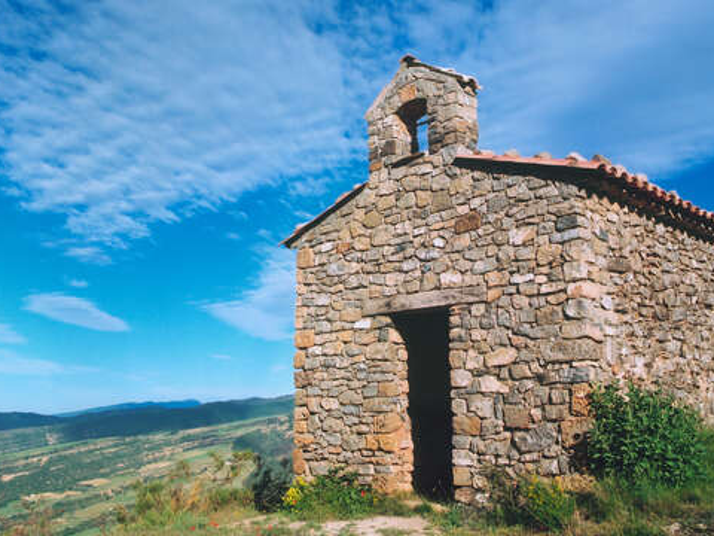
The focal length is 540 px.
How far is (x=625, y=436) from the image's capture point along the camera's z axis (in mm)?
5722

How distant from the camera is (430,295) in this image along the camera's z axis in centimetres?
779

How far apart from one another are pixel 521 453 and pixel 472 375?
112 cm

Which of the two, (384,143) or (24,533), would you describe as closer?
(24,533)

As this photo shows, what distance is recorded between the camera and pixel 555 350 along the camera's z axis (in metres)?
6.43

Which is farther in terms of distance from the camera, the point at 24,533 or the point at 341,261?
the point at 341,261

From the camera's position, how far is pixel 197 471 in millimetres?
9282

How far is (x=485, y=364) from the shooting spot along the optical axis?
7.04 m

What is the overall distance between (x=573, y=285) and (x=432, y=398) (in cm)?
448

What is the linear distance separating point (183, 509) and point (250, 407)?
131ft

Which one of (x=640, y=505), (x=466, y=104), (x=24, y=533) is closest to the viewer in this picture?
(x=640, y=505)

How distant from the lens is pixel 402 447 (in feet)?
26.3

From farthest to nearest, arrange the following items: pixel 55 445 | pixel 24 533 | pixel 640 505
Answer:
1. pixel 55 445
2. pixel 24 533
3. pixel 640 505

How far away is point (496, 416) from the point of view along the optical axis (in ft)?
22.4

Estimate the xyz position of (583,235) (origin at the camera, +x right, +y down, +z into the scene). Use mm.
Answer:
(2710, -384, 6450)

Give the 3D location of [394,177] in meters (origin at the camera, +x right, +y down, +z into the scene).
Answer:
(0.61, -1.43, 8.61)

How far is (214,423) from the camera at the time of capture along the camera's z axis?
4172 cm

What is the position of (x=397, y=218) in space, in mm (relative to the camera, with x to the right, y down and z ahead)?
(640, -779, 8440)

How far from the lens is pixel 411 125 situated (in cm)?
921

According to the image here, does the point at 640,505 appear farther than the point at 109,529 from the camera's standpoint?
No

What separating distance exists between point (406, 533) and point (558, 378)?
2507 millimetres

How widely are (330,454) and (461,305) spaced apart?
3.19 meters

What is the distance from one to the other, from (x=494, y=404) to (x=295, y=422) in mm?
3571
